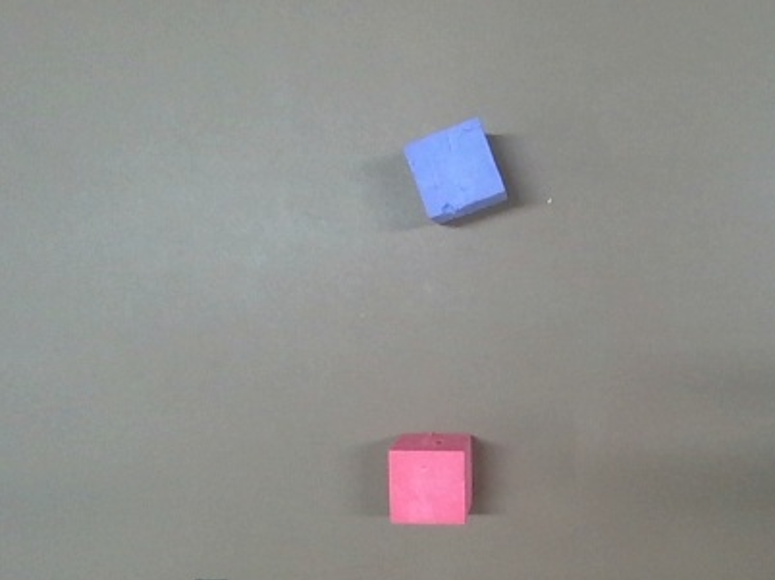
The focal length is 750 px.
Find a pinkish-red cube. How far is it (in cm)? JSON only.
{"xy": [430, 476], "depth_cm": 58.2}
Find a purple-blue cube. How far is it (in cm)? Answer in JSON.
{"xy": [457, 170], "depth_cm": 55.8}
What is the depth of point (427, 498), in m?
0.584
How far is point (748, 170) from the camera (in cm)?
60.7
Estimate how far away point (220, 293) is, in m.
0.633
